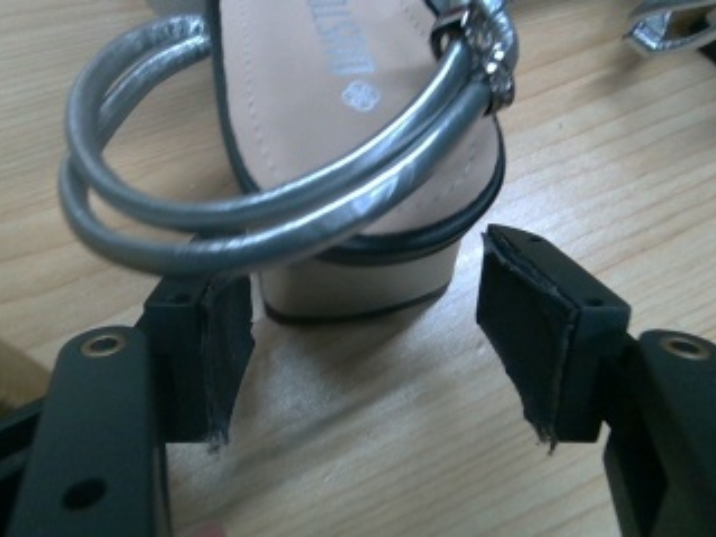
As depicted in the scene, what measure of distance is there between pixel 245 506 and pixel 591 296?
8.4cm

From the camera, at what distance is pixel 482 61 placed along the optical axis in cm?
8.7

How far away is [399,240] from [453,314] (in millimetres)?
46

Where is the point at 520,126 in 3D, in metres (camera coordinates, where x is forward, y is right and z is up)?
(0.163, 0.054, 0.047)

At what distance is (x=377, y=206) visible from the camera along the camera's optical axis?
82mm

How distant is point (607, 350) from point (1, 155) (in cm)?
16.5

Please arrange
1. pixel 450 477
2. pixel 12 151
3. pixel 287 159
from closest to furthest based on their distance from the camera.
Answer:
1. pixel 287 159
2. pixel 450 477
3. pixel 12 151

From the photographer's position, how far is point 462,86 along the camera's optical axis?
87mm

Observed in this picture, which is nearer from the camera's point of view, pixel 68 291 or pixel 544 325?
pixel 544 325

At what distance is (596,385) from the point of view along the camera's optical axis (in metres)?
0.08

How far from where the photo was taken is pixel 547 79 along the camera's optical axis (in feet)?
0.57

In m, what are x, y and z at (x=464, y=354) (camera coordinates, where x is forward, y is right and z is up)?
(0.128, 0.027, -0.022)

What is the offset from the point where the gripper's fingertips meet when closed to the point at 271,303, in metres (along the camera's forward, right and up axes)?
(0.014, -0.021, -0.013)

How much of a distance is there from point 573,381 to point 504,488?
50 mm

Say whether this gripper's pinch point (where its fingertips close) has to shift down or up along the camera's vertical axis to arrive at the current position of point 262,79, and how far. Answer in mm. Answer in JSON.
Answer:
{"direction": "up", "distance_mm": 35}

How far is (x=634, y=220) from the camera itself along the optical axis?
5.97 inches

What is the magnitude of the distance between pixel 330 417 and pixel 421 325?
1.34 inches

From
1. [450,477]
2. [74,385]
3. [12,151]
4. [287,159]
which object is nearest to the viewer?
[74,385]

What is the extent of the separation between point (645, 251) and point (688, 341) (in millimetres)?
84

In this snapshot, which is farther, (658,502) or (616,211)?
(616,211)

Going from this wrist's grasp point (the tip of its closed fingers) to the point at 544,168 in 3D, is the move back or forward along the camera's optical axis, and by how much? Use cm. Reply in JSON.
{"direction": "forward", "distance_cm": 4.9}

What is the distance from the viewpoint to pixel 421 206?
0.10 metres

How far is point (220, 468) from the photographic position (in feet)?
0.36

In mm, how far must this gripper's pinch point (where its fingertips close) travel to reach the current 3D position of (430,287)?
28

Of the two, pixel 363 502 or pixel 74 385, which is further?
pixel 363 502

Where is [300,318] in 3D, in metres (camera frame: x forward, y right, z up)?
(0.124, -0.015, -0.013)

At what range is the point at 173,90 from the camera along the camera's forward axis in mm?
156
